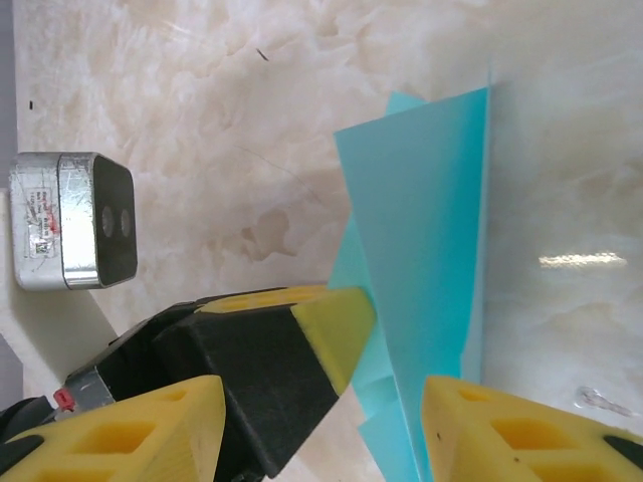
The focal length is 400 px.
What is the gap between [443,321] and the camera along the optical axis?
145 millimetres

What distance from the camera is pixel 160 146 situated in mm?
290

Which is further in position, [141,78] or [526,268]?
[141,78]

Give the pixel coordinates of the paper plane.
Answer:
(427,231)

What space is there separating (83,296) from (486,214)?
0.145 metres

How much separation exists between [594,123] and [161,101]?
27.1 centimetres

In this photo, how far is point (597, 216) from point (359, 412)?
0.124 meters

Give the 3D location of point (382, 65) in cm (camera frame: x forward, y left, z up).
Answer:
(17.2, -2.6, 7.8)

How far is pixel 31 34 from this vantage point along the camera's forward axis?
47.9 cm

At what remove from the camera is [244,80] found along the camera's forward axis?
22.9 centimetres

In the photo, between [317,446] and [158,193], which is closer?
[317,446]

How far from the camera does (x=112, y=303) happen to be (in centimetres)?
34.5

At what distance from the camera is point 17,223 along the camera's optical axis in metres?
0.106

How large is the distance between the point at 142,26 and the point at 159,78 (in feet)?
0.178

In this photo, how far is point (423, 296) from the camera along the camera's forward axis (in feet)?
0.471

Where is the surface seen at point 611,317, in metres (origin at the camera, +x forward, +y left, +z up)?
(0.121, -0.090, -0.023)

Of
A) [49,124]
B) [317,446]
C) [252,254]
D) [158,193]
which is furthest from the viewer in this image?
[49,124]

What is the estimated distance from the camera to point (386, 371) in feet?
0.552
